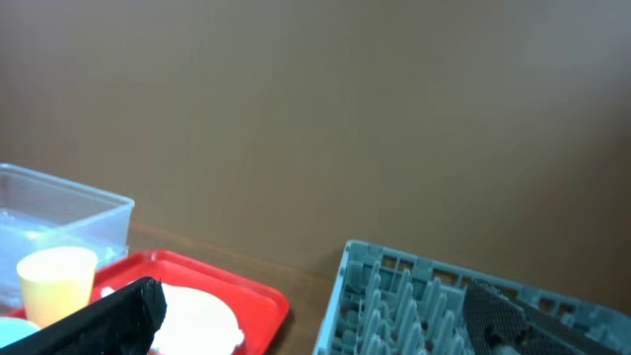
### What direction, left or right, puts the gripper in line with the cup near 55,270?
left

### Approach-axis distance from fingertips to the cup near 55,270, please.
0.237 m

